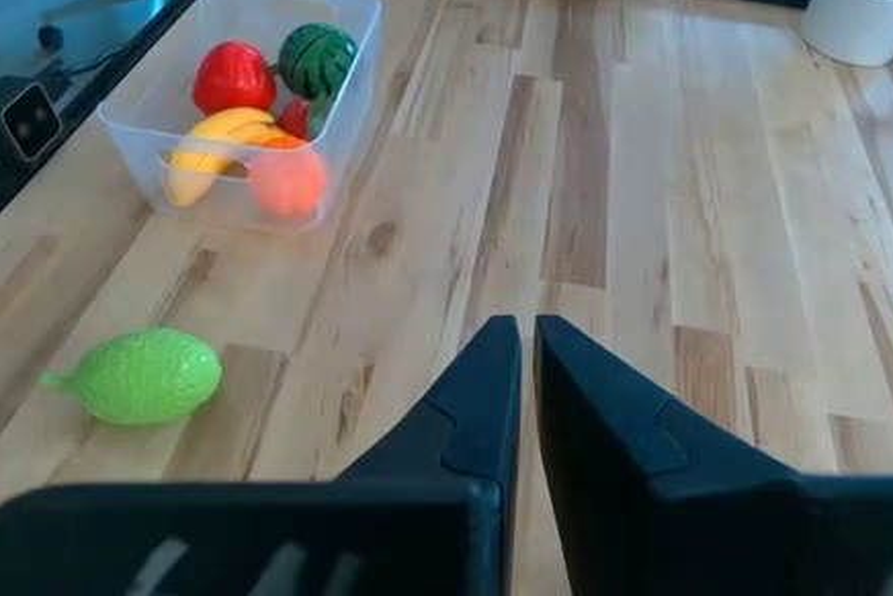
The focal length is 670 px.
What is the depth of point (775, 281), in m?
0.477
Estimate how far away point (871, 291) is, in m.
0.478
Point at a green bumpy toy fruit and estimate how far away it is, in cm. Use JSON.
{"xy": [144, 379], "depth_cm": 32.4}
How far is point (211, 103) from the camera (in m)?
0.487
